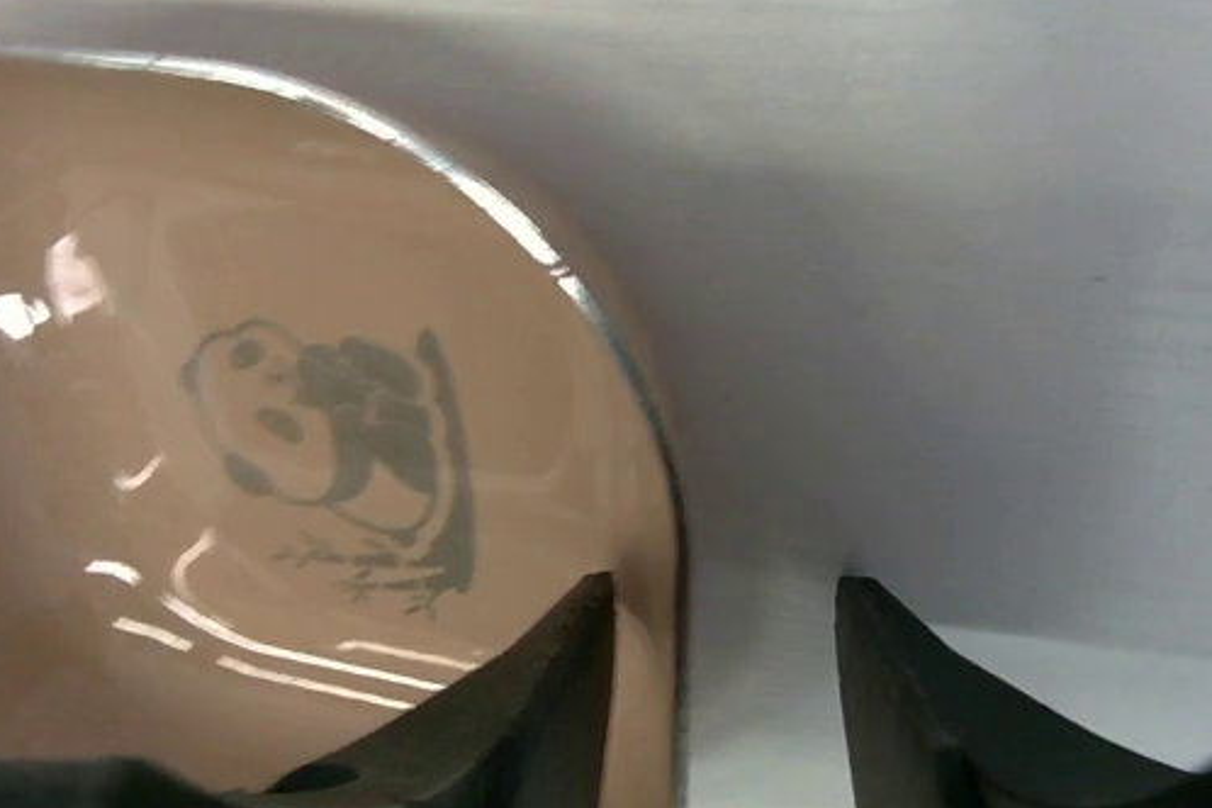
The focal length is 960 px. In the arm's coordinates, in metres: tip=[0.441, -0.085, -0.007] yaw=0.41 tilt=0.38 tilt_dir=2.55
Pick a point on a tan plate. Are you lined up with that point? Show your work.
Tan plate: pixel (300, 427)
Going straight down, the gripper lands at: (734, 569)
Offset right in the image ≈ -0.069 m
Offset up in the image ≈ 0.021 m
Image right, in the arm's axes = (cos(yaw), sin(yaw)) = (cos(0.41), sin(0.41)) = (0.917, 0.399)
Image up, in the arm's axes = (-sin(yaw), cos(yaw)) = (-0.399, 0.917)
Move = offset right * image right + offset up * image up = -0.069 * (0.917, 0.399) + 0.021 * (-0.399, 0.917) = (-0.072, -0.008) m
Goal = tip + move = (0.441, -0.085) + (-0.072, -0.008) = (0.369, -0.093) m
Length of the move = sqrt((-0.072)^2 + (-0.008)^2) = 0.072 m
Lined up (within 0.02 m)? 0.072 >= 0.02, so no
